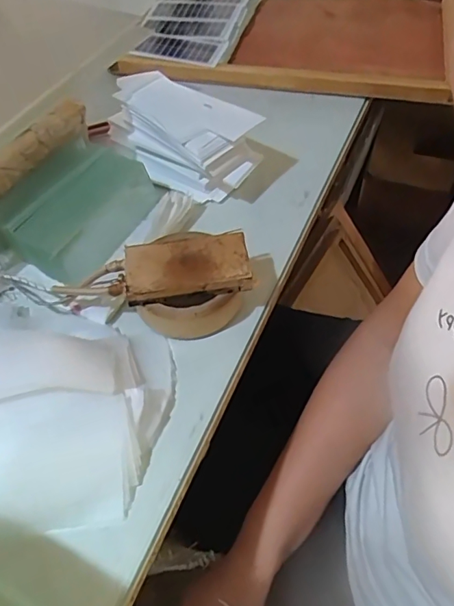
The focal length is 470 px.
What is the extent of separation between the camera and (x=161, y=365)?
0.379 meters

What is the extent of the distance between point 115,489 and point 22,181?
0.967ft

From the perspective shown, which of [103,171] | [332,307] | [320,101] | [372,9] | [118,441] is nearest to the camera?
[118,441]

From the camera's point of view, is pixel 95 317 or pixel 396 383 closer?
pixel 396 383

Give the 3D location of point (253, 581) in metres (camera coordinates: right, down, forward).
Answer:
(0.023, 0.242, 0.429)

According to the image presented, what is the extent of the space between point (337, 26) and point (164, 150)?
38.3 centimetres

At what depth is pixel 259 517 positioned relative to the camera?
450 mm

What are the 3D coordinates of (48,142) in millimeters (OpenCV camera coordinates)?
(-179, -162, 470)

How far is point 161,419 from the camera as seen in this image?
1.160 feet

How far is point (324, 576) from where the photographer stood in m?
0.568

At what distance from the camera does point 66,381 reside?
13.05 inches

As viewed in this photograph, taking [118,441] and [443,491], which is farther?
[118,441]

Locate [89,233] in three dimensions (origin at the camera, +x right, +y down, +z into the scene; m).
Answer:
(-0.132, -0.067, 0.452)

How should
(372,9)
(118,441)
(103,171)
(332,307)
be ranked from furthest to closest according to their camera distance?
(332,307)
(372,9)
(103,171)
(118,441)

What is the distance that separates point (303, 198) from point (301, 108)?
16.6cm

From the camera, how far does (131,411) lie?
33.4 cm

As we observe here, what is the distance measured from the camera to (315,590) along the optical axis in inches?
22.15

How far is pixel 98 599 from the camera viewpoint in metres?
0.295

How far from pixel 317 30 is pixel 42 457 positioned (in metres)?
0.657

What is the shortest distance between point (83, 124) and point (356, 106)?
1.054ft

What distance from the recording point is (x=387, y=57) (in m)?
0.597

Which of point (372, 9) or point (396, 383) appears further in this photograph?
point (372, 9)

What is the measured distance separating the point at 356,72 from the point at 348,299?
56.6 centimetres
